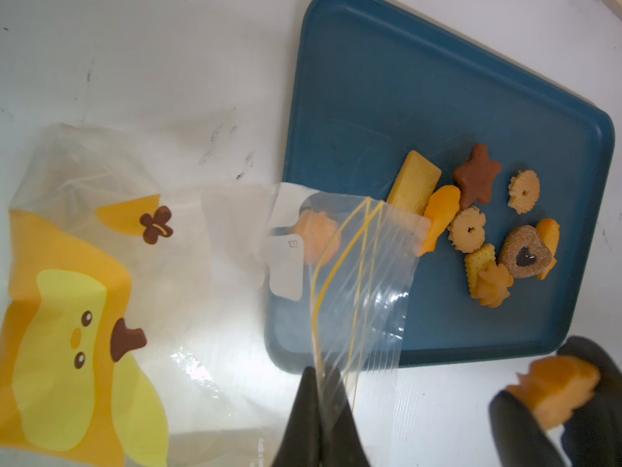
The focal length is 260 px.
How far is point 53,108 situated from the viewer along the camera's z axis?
15.0 cm

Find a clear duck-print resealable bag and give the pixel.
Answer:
(191, 250)

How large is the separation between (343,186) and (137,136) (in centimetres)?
13.8

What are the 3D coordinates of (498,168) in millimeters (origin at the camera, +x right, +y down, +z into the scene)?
(166, -54, 222)

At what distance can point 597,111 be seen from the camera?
0.266m

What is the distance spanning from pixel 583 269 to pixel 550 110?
18.4 centimetres

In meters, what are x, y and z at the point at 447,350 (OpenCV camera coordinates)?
(0.141, 0.112, 0.264)

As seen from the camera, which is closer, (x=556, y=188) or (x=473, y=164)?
(x=473, y=164)

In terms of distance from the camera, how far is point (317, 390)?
80 millimetres

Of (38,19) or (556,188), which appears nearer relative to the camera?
(38,19)

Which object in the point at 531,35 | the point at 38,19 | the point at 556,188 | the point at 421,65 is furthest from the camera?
the point at 556,188

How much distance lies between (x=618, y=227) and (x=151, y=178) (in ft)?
1.760

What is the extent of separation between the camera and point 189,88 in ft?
0.546

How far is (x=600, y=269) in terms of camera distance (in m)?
0.331

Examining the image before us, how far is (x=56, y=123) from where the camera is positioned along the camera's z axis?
5.95 inches

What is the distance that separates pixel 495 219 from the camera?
0.255 meters

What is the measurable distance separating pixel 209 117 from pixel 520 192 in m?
0.285

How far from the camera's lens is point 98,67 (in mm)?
153
